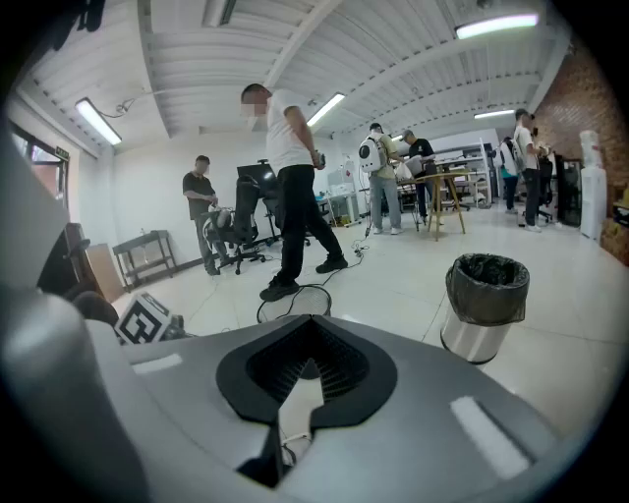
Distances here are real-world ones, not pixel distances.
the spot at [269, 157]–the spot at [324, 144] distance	13.0 ft
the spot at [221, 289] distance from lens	4.2 ft
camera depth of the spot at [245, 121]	8.5 ft
